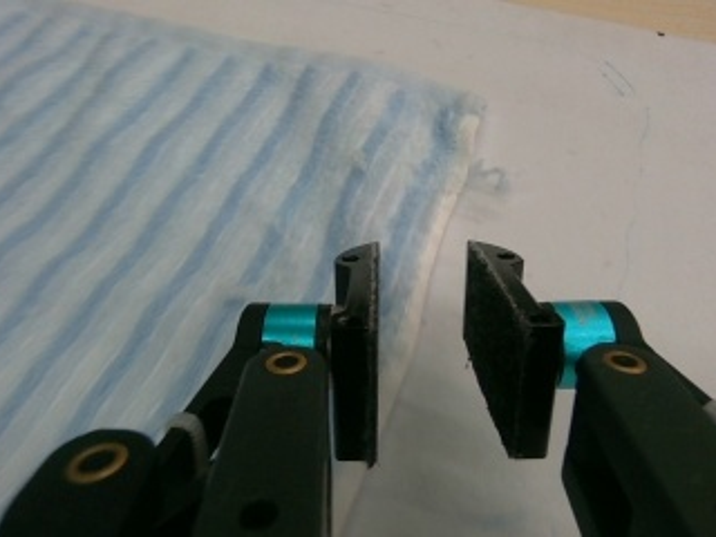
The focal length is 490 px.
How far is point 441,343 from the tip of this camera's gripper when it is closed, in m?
0.022

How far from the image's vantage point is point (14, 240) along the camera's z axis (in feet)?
0.505

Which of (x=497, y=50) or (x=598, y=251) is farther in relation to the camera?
(x=497, y=50)

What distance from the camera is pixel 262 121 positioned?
177mm

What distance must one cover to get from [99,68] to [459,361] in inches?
7.29

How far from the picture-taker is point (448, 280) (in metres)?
0.137

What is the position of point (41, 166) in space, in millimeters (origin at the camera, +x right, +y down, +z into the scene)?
(-110, -35, 171)

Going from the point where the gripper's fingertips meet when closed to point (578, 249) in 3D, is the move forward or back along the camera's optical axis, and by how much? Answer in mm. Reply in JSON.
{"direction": "forward", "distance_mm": 28}

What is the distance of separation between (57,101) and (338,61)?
11.0 centimetres

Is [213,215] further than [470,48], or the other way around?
[470,48]

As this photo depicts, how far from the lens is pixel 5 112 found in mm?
188

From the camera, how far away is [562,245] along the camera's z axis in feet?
0.465

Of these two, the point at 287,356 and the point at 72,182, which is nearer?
the point at 287,356

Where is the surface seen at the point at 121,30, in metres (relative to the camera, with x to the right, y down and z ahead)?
(-0.103, -0.104, 0.215)

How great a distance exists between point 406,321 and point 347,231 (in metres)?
0.035

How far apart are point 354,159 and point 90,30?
0.144 m

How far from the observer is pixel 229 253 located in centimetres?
14.7

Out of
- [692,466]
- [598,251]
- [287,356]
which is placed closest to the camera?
[692,466]

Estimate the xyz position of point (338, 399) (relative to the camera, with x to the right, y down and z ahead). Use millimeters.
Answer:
(-3, 21, 78)

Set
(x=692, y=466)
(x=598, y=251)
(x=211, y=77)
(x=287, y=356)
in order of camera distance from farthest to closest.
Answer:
(x=211, y=77)
(x=598, y=251)
(x=287, y=356)
(x=692, y=466)

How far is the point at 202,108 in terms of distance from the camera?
0.600 feet

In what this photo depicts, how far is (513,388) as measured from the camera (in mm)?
77

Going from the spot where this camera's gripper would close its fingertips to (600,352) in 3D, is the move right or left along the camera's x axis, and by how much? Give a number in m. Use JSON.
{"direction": "right", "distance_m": 0.023}

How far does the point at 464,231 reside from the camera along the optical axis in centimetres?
14.6

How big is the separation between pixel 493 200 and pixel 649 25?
4.80 inches

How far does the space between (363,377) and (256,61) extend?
0.163 m

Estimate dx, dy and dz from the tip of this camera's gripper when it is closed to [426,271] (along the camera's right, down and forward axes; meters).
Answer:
(0.007, -0.005, 0.027)
